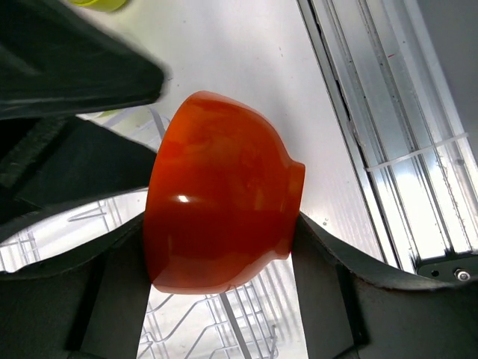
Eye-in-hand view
<question>will need to grip the orange bowl, how wide is it
Tell me briefly.</question>
<answer>Close to 0.07 meters.</answer>
